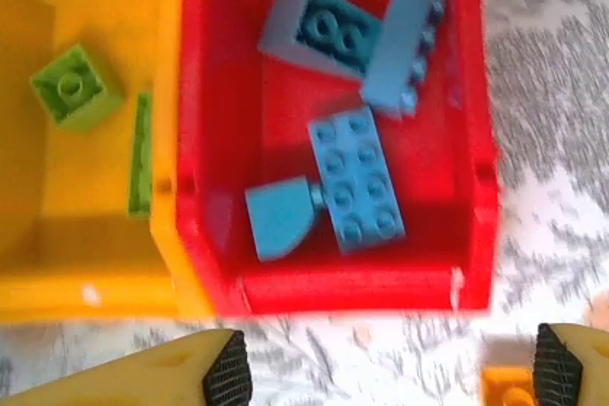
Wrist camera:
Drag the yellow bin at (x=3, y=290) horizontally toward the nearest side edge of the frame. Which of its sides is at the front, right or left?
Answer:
left
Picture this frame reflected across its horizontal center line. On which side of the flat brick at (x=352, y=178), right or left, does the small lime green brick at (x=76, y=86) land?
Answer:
left
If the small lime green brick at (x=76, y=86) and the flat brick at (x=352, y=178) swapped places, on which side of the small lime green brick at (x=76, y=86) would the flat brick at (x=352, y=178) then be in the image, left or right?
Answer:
left
